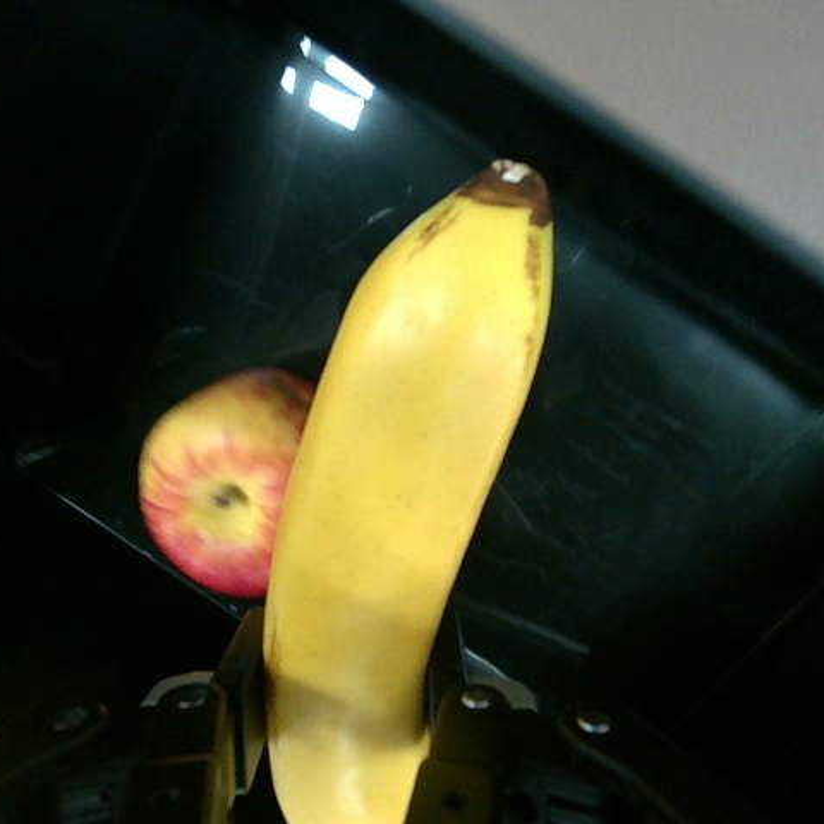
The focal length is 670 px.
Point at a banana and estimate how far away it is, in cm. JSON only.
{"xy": [433, 356], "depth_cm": 10.5}
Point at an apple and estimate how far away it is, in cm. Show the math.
Location: (217, 459)
Opposite edges: (190, 577), (239, 373)
Size in pixels = sqrt((239 - 190)**2 + (577 - 373)**2) = 210 px
Real size ~ 6.8 cm
Depth = focal length * real size / size in pixels = 670 * 6.8 / 210 = 21.7 cm
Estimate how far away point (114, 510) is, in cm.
29.6
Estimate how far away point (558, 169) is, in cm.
22.8
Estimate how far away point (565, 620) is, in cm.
27.0
